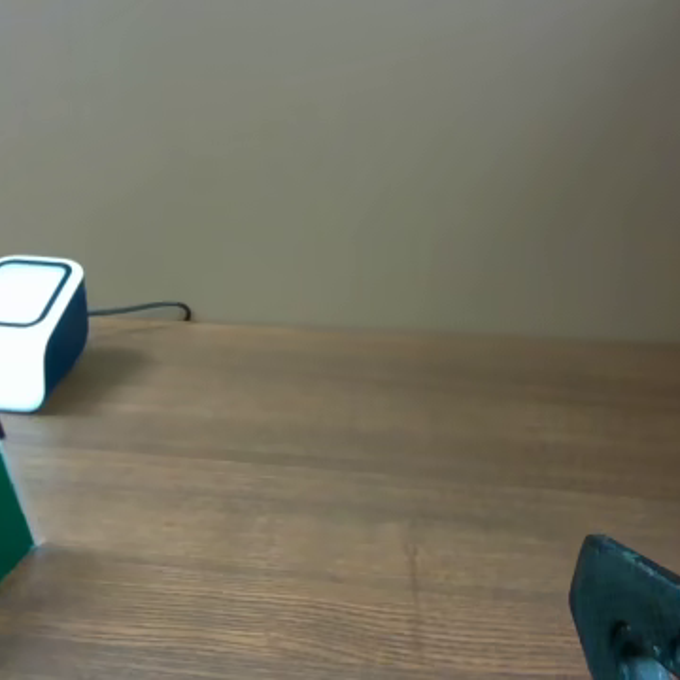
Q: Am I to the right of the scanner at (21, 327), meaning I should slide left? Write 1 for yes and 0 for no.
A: 1
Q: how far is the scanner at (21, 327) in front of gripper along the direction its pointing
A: Looks like 35.3 cm.
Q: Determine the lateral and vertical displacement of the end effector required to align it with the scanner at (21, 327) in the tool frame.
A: It's 19.7 cm left and 11.5 cm down.
